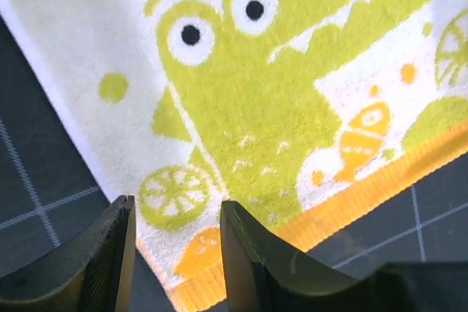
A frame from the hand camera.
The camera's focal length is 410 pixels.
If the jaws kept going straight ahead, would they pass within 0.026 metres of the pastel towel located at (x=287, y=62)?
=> no
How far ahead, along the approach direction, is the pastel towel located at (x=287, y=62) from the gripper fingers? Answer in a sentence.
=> The axial distance from the jaws to the pastel towel located at (x=287, y=62) is 9.3 centimetres.
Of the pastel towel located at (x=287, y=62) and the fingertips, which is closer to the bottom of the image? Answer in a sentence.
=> The fingertips are closer to the bottom edge than the pastel towel located at (x=287, y=62).
